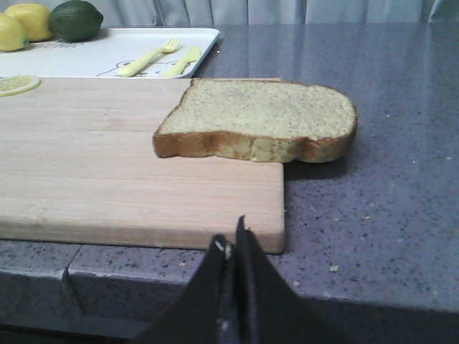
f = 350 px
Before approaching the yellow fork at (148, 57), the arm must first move 114 millimeters to the left and 36 millimeters up.
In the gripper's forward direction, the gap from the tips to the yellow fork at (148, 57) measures 411 millimeters.
